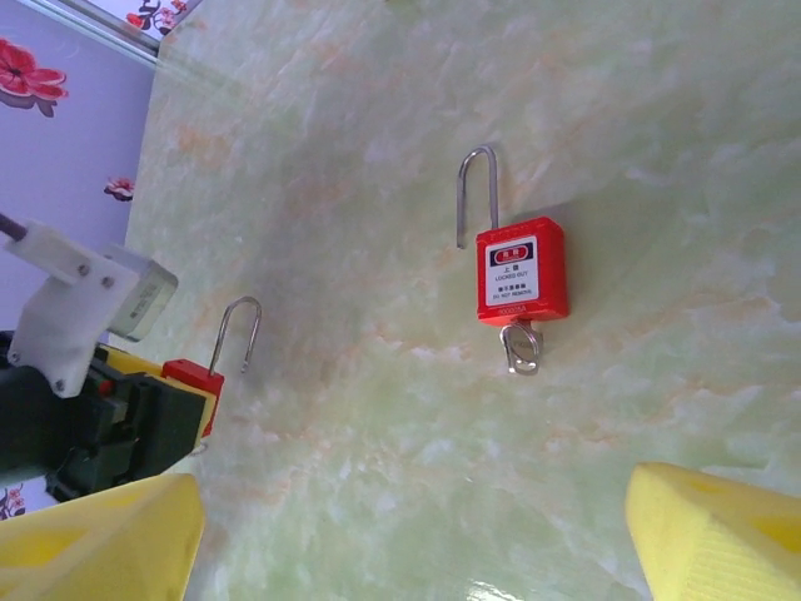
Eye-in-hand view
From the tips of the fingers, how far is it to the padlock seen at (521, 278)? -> 0.149 meters
